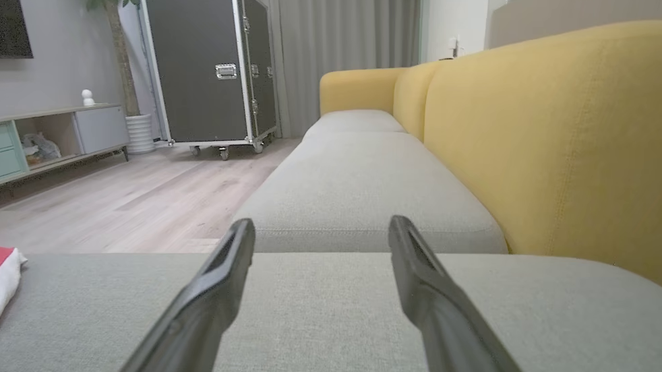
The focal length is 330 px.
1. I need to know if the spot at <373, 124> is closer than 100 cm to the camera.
No.
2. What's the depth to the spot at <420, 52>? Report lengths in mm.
3238 mm.
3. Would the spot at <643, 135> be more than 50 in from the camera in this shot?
No.
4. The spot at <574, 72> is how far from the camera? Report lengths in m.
0.523 m.
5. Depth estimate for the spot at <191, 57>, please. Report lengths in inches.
96.5 in.
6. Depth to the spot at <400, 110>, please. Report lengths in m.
2.183 m.
